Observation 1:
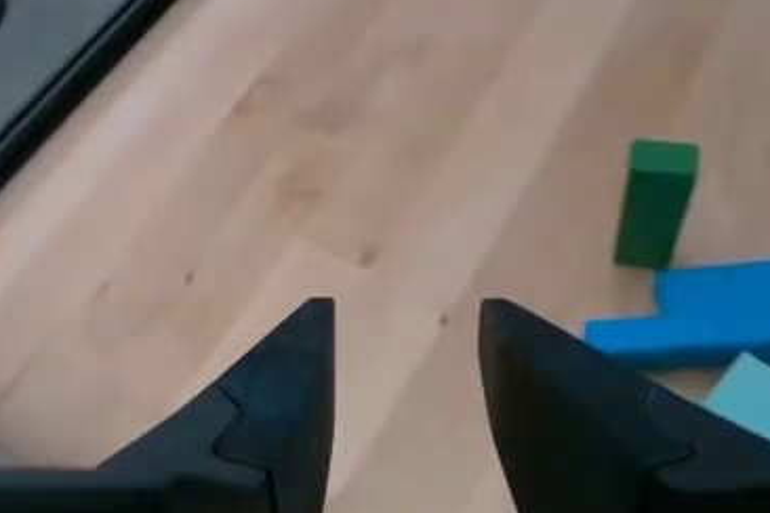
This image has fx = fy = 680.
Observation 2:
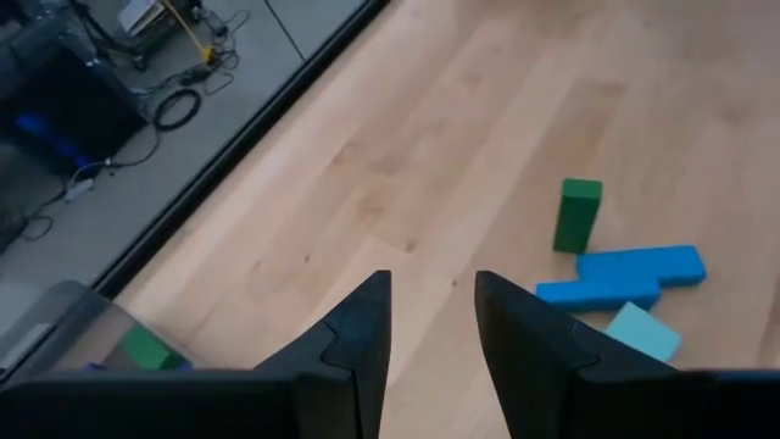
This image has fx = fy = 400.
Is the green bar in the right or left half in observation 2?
right
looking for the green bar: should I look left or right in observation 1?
right
